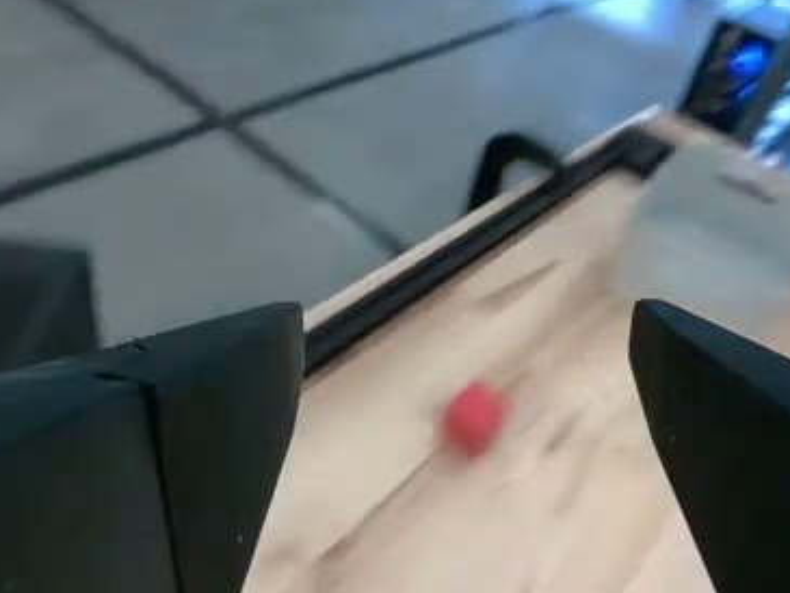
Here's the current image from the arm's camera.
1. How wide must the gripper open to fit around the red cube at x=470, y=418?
3.5 centimeters
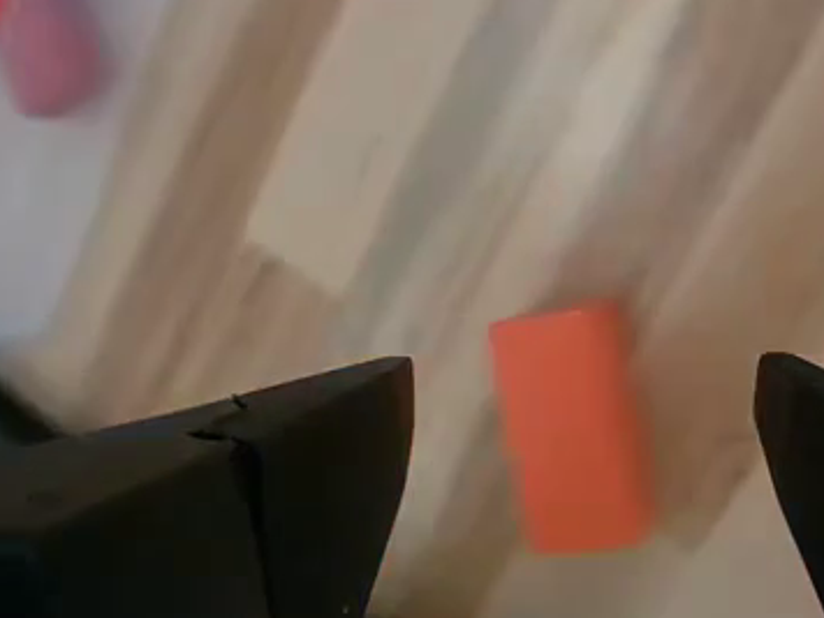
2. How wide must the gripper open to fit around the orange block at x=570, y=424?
3.8 centimeters
